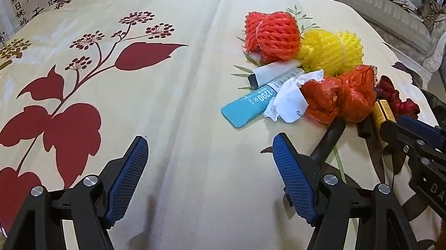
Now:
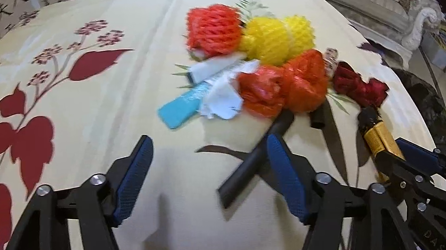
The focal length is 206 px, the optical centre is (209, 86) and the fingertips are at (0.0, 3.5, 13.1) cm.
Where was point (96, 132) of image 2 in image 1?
[153, 125]
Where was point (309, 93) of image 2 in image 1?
[362, 105]
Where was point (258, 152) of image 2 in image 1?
[317, 155]
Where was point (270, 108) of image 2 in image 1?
[327, 115]
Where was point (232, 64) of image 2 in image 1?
[289, 70]
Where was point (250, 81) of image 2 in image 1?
[313, 89]
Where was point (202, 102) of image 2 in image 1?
[270, 104]
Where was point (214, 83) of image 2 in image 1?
[280, 87]
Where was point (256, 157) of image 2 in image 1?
[316, 159]
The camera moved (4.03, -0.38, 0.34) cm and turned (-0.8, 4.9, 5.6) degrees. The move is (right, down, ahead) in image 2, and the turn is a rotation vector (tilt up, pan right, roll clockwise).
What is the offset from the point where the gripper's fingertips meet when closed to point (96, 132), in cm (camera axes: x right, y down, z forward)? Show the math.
Same point in image 1: (153, 125)
Lens distortion: too large to triangulate
Estimated depth: about 15.3 cm
Right of the camera: about -9.7 cm
Down from the camera: about 3.9 cm
Offset = (right, down, depth) - fingertips = (-9.7, 3.9, 15.3) - (0.0, 3.5, 13.1) = (-9.7, 0.4, 2.2) cm
Between the fingers? no
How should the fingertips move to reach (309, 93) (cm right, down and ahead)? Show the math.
Same point in image 1: (362, 105)
Lens distortion: too large to triangulate
Estimated depth: about 14.6 cm
Right of the camera: about 7.7 cm
Down from the camera: about 0.5 cm
Offset = (right, down, depth) - fingertips = (7.7, 0.5, 14.6) - (0.0, 3.5, 13.1) = (7.7, -3.0, 1.5) cm
Between the fingers? no
